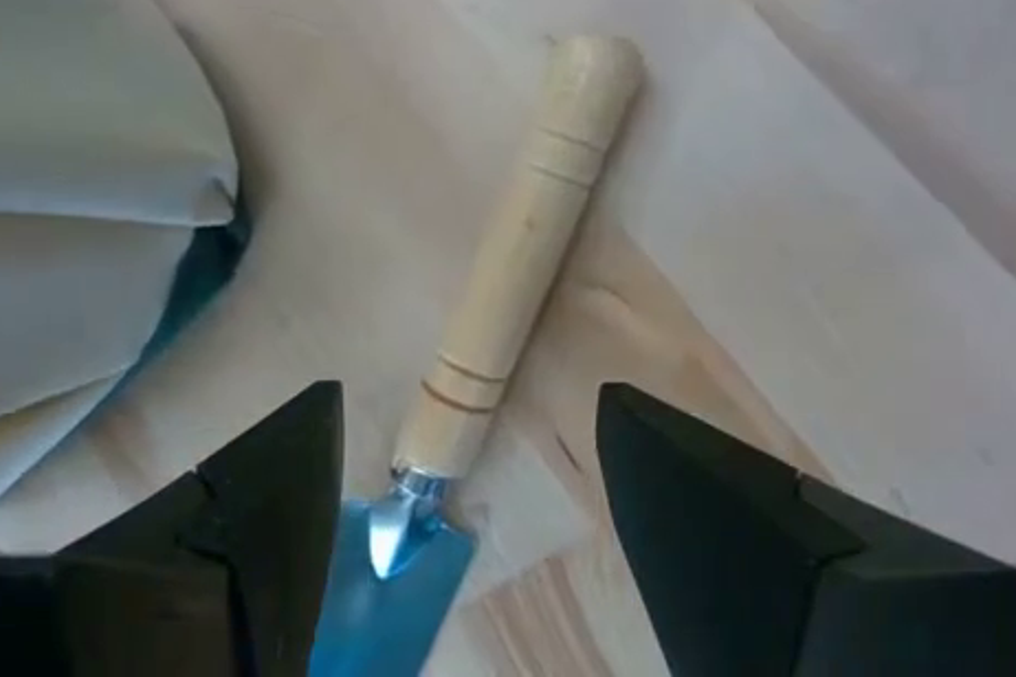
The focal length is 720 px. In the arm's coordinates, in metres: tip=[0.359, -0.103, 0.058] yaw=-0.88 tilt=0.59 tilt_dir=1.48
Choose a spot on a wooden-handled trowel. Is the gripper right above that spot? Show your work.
Wooden-handled trowel: at (517, 260)
Where the gripper would land: (549, 389)
Offset right in the picture ≈ -0.002 m
Offset up in the picture ≈ 0.025 m
Picture right, in the arm's axes = (cos(yaw), sin(yaw)) = (cos(-0.88), sin(-0.88)) = (0.637, -0.771)
Picture up, in the arm's axes = (-sin(yaw), cos(yaw)) = (0.771, 0.637)
Move = offset right × picture right + offset up × picture up = -0.002 × (0.637, -0.771) + 0.025 × (0.771, 0.637) = (0.018, 0.017) m
Goal = tip + move = (0.359, -0.103) + (0.018, 0.017) = (0.377, -0.086) m
Length of the move = √(0.018² + 0.017²) = 0.025 m
Lined up (within 0.02 m)? 0.025 ≥ 0.02, so no
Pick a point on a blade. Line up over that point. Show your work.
Blade: at (399, 555)
Where the gripper would land: (549, 389)
Offset right in the picture ≈ -0.031 m
Offset up in the picture ≈ -0.036 m
Picture right, in the arm's axes = (cos(yaw), sin(yaw)) = (cos(-0.88), sin(-0.88)) = (0.637, -0.771)
Picture up, in the arm's axes = (-sin(yaw), cos(yaw)) = (0.771, 0.637)
Move = offset right × picture right + offset up × picture up = -0.031 × (0.637, -0.771) + (-0.036) × (0.771, 0.637) = (-0.048, 0.001) m
Goal = tip + move = (0.359, -0.103) + (-0.048, 0.001) = (0.311, -0.102) m
Length of the move = √((-0.048)² + 0.001²) = 0.048 m
Already lined up (within 0.02 m)? 0.048 ≥ 0.02, so no
